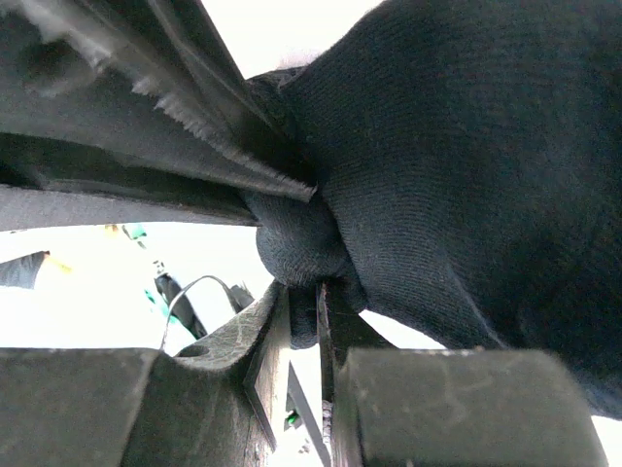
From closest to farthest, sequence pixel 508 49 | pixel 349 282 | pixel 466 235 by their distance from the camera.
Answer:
pixel 508 49 → pixel 466 235 → pixel 349 282

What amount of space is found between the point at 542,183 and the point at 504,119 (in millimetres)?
15

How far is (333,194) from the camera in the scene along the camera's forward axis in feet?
0.383

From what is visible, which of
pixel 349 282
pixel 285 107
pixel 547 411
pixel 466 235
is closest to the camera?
pixel 547 411

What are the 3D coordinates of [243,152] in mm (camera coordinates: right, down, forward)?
(-16, -17, 82)

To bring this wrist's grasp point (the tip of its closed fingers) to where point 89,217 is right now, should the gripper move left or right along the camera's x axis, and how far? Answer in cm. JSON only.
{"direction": "left", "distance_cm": 4.3}

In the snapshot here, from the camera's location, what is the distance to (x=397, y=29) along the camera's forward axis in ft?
0.265

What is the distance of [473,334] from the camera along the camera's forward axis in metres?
0.102

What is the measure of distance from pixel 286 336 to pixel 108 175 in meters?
0.070

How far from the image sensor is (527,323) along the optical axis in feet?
0.285

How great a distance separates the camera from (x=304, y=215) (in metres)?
0.121

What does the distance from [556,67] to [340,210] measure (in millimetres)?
67

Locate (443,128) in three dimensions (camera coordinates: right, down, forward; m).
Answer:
(0.028, -0.023, 0.086)

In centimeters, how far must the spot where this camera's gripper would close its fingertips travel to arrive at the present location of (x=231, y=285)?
17.2

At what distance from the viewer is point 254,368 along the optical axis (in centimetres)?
6.8

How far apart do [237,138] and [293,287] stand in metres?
0.065

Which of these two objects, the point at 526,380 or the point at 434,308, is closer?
the point at 526,380

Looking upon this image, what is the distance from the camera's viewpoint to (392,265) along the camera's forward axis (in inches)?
4.51

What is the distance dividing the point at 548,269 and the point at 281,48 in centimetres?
9.6

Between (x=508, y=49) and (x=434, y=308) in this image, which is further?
(x=434, y=308)

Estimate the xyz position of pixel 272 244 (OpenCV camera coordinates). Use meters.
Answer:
(-0.015, 0.004, 0.126)

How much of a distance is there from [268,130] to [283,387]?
7.3cm

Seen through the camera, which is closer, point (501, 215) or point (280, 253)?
point (501, 215)

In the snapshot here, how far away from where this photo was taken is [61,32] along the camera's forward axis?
1.75 inches

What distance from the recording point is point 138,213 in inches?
3.47

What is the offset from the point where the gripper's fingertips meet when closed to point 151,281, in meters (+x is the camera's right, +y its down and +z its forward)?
(-0.319, 0.078, 0.586)

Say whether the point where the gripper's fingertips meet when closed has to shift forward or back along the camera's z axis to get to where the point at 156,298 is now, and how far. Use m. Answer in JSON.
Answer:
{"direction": "forward", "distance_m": 0.569}
